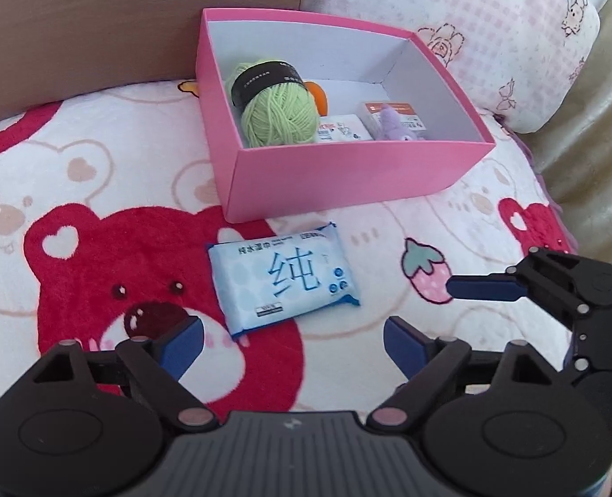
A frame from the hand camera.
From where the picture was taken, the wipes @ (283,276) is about 0.279 meters away.
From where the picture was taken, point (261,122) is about 0.292 meters away.
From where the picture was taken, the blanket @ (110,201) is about 0.268 meters away.
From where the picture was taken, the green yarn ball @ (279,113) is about 0.284 meters away.
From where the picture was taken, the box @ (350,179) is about 0.289 meters away.
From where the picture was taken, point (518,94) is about 0.500 meters away.
